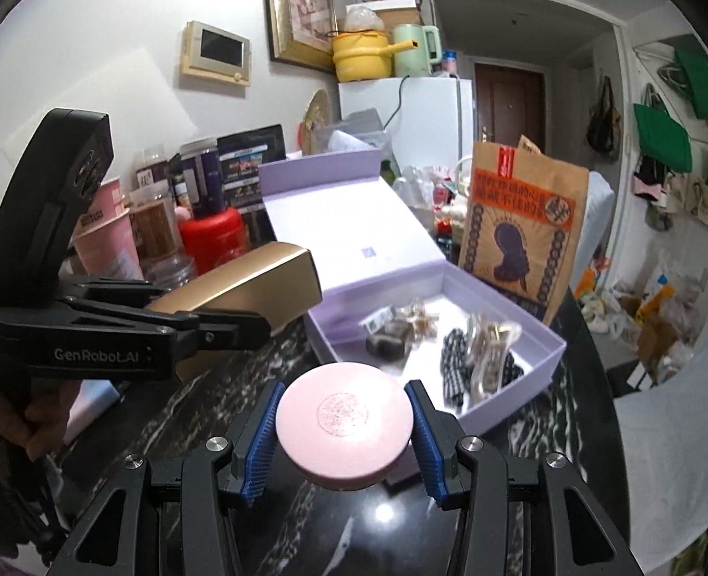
Is the surface at (158, 476) or is the surface at (544, 255) the farther one from the camera? Of the pair the surface at (158, 476) and the surface at (544, 255), the one farther out is the surface at (544, 255).
Is the surface at (319, 496) or is the surface at (326, 361) the farther one from the camera? Of the pair the surface at (319, 496) and the surface at (326, 361), the one farther out is the surface at (326, 361).
Is the surface at (261, 422) or is the surface at (248, 134) the farther one from the camera? Of the pair the surface at (261, 422) and the surface at (248, 134), the one farther out is the surface at (248, 134).
How much distance separates the camera from the surface at (311, 481) in mm? The surface at (311, 481) has a depth from the camera of 87 mm.
